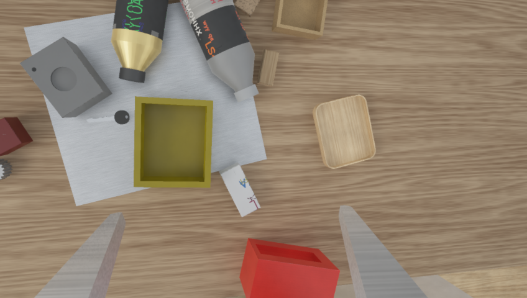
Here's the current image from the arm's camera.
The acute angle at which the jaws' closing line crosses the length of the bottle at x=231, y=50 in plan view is 68°.
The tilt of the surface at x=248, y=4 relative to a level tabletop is 0°.
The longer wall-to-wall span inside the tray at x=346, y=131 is 4 in.
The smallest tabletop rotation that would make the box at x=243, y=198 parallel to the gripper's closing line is 66°.
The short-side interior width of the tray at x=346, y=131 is 3 in.
